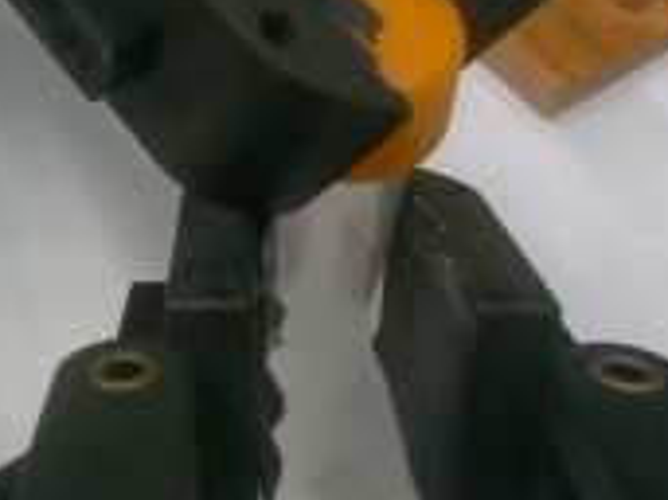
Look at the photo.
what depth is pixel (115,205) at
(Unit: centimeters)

24.1cm

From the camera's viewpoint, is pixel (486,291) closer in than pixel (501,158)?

yes

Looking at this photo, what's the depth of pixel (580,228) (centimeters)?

25.6cm

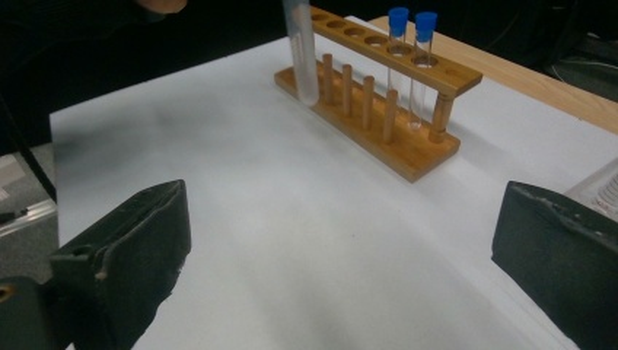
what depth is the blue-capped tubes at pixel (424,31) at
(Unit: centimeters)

25.7cm

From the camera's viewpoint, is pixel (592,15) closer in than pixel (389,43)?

no

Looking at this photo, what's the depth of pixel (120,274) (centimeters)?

6.0cm

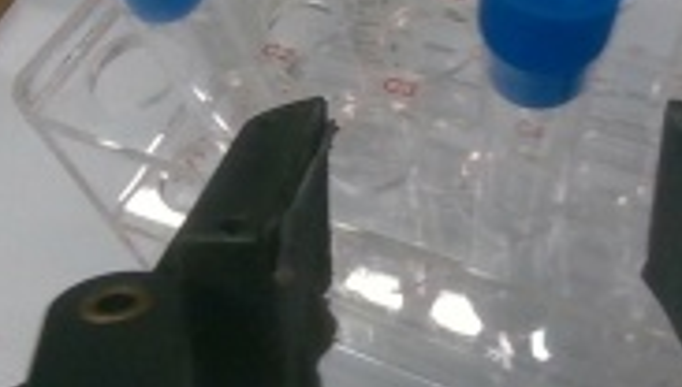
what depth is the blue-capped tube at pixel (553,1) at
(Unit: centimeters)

8.0cm

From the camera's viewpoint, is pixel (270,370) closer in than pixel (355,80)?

yes

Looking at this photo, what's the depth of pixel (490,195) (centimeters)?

12.4cm

